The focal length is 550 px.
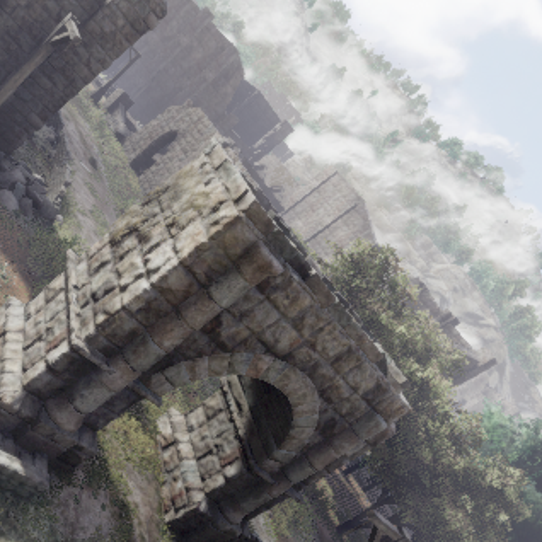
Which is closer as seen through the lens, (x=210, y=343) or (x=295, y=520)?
(x=210, y=343)

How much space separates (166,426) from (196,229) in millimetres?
7456

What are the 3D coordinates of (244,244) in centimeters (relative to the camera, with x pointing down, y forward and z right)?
(-40, 891, -48)

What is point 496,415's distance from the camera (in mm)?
38273

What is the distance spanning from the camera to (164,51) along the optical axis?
5654 cm

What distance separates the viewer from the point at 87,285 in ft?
32.5

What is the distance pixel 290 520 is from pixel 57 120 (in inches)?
774

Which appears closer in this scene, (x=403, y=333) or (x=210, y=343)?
(x=210, y=343)

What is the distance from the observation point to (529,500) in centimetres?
3127

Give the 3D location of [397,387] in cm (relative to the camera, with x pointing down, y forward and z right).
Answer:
(259, 1245, 265)

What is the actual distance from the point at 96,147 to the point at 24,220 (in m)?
16.2

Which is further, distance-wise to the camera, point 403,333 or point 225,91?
point 225,91

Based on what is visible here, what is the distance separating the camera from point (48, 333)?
9.67 meters

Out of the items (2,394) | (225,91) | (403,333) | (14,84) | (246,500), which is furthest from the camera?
(225,91)

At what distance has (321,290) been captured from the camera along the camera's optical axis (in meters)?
10.1

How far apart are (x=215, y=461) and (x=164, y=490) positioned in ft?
4.99

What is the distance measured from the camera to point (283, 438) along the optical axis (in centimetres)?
1209

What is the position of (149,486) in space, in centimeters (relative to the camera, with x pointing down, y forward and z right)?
(527, 1264, -298)

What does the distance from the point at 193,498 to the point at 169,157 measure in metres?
25.1

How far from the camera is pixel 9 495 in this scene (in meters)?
8.77

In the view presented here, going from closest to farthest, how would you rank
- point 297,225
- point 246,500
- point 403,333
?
point 246,500
point 403,333
point 297,225

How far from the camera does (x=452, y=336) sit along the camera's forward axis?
51.3m

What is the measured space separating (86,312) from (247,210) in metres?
3.45
